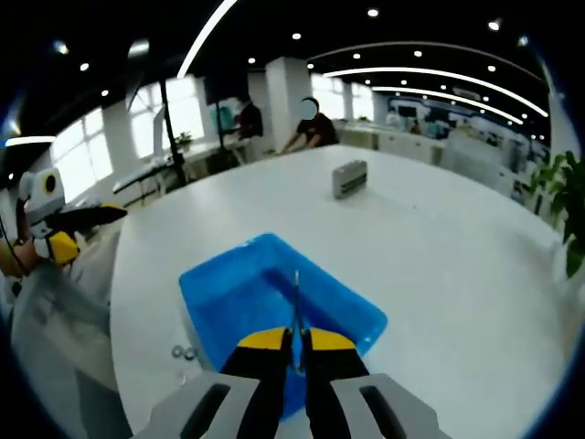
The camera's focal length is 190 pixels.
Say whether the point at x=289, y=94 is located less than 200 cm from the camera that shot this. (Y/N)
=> N
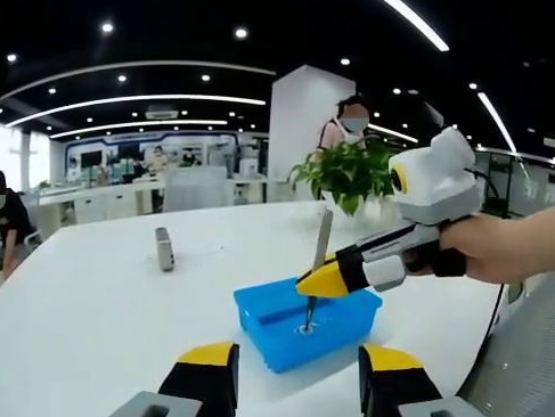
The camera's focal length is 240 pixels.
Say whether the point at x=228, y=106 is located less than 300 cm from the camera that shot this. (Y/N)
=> N
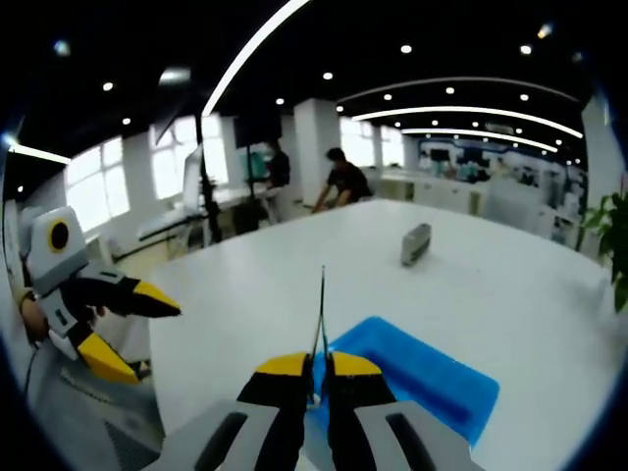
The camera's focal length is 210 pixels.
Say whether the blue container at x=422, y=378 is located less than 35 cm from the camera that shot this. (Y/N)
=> Y
